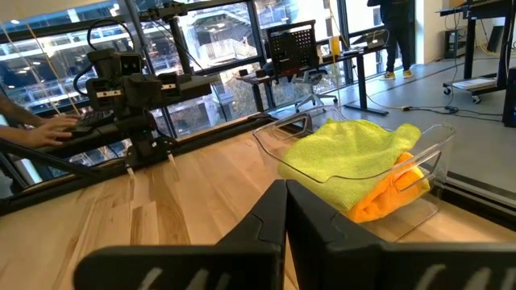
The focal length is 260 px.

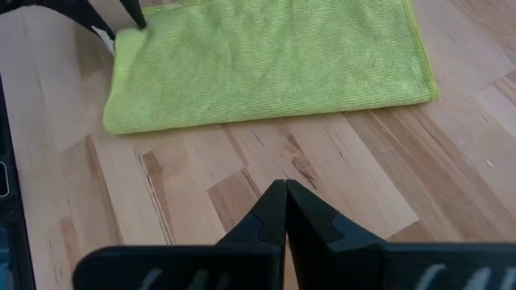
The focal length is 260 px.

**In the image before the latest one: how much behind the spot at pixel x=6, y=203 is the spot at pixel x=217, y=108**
About 3.005 m.

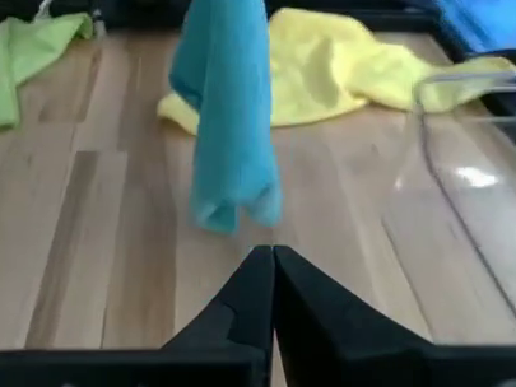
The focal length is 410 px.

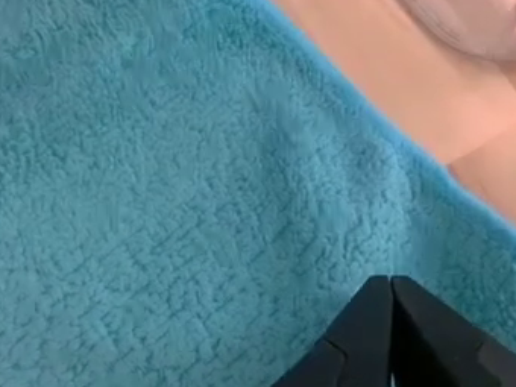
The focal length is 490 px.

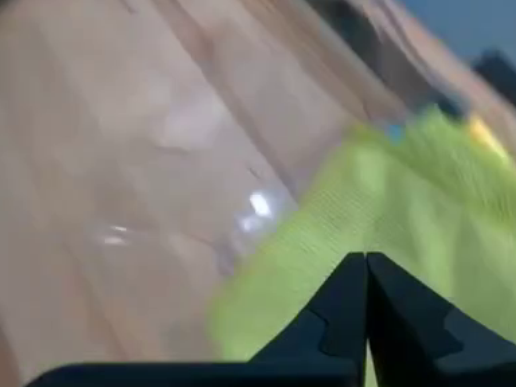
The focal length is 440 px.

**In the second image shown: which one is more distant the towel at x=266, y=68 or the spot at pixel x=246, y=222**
I'd go with the towel at x=266, y=68.

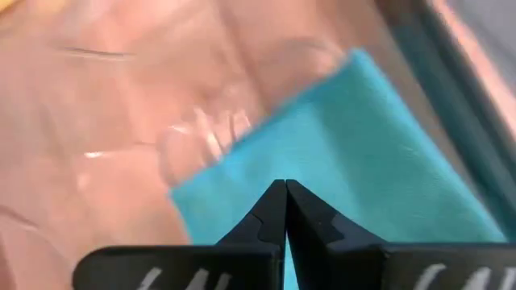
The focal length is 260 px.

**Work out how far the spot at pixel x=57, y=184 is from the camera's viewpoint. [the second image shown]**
Maybe 0.262 m.

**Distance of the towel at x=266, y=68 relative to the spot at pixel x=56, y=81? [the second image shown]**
approx 0.253 m

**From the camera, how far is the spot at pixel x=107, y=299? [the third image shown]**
I'd estimate 0.260 m.

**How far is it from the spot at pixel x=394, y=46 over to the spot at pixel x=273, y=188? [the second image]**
Around 0.197 m, point to point.

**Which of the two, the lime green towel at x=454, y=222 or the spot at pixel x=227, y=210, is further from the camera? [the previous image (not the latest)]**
Farther: the spot at pixel x=227, y=210

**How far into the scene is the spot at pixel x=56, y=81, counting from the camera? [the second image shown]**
I'd say 0.304 m.

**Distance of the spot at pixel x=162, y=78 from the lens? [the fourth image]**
0.140 m.

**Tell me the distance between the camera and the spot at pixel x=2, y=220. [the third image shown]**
Maybe 0.292 m.

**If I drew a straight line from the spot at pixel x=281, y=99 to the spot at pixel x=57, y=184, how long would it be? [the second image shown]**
Just about 0.241 m.

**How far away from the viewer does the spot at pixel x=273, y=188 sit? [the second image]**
0.096 m from the camera.

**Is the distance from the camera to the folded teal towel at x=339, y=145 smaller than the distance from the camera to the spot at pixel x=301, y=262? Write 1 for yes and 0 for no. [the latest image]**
0

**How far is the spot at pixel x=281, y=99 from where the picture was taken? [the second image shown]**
About 0.233 m.

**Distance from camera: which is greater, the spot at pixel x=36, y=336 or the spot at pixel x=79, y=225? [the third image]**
The spot at pixel x=79, y=225 is deeper.

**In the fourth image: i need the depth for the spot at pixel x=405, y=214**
I'd say 0.121 m.

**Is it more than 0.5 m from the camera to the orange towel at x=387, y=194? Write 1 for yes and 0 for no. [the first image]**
0

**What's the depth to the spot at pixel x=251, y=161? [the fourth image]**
About 0.130 m.

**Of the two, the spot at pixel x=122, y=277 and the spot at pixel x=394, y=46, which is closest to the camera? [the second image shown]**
The spot at pixel x=122, y=277 sits closer.

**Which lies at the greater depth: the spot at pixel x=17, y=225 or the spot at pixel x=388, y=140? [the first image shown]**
Farther: the spot at pixel x=17, y=225

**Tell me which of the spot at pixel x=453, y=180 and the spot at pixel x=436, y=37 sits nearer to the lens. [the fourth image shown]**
The spot at pixel x=453, y=180.

